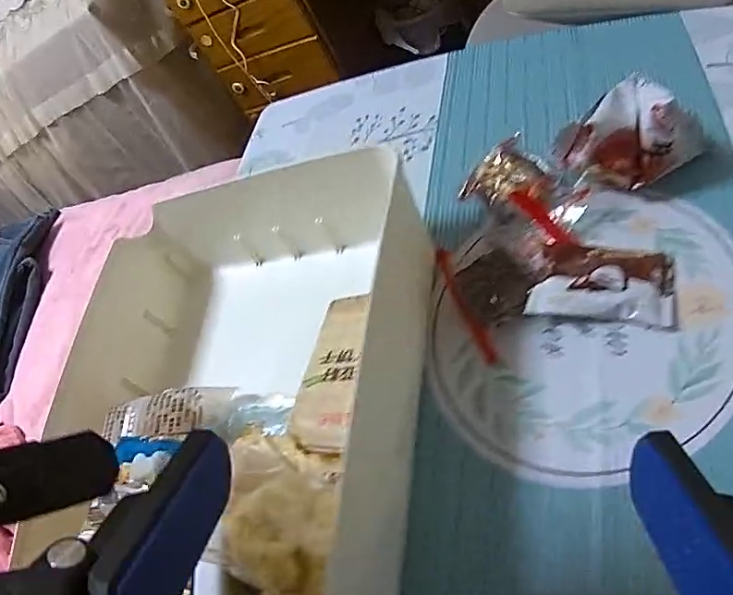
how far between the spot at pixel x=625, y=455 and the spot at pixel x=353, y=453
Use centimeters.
14

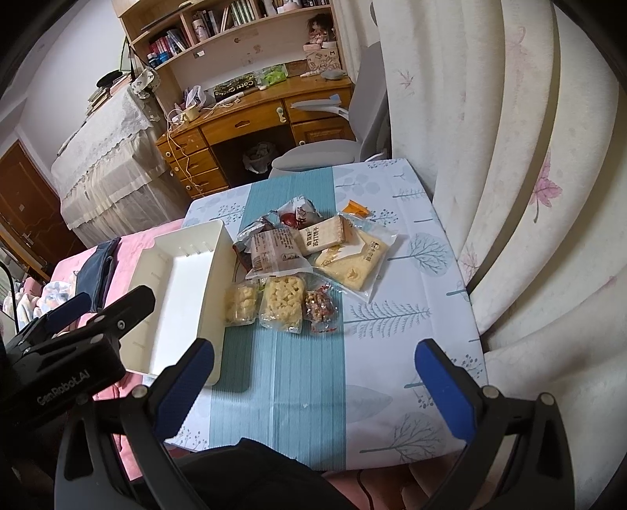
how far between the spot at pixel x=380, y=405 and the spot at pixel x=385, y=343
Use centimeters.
10

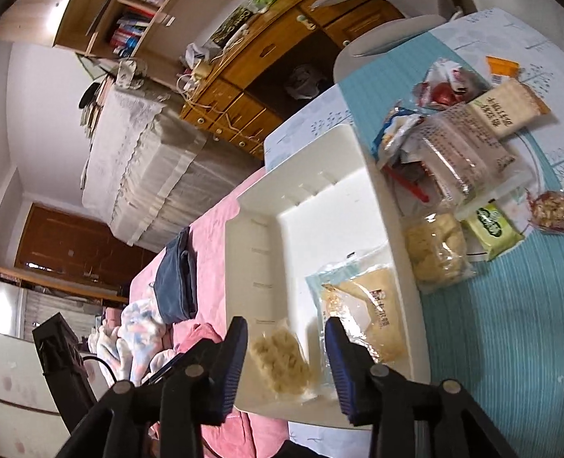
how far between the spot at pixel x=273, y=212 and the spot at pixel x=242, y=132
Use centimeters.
106

